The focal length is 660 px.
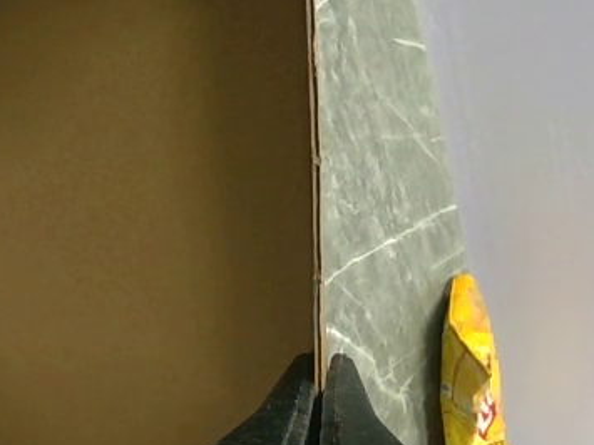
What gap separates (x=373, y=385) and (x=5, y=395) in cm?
30.3

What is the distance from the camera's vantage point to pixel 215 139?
16.3 cm

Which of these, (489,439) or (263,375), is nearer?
(263,375)

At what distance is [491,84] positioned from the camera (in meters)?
0.574

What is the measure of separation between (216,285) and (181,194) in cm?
2.4

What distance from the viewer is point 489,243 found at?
63.8cm

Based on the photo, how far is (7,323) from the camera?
8.06 inches

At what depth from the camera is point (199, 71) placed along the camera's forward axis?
16.4cm

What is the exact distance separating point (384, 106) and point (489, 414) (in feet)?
0.917

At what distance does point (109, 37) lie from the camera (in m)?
0.176

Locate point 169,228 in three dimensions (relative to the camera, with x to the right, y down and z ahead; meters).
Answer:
(-0.032, 0.002, 0.172)

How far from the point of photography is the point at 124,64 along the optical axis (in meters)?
0.175

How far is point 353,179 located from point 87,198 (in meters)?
0.284

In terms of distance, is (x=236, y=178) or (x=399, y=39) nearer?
(x=236, y=178)

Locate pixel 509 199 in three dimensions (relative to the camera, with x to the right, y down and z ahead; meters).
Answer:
(0.199, -0.021, 0.609)

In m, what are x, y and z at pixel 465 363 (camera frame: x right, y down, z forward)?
(0.132, 0.110, 0.497)

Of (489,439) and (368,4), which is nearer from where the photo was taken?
(368,4)

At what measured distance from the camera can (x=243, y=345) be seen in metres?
0.162

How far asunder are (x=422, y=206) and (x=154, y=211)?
16.02 inches

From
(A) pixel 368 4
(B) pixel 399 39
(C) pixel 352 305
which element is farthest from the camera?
(B) pixel 399 39

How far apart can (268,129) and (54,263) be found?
80mm

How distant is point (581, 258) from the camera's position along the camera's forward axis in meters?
0.595

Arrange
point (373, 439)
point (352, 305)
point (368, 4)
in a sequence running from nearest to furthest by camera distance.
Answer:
1. point (373, 439)
2. point (352, 305)
3. point (368, 4)
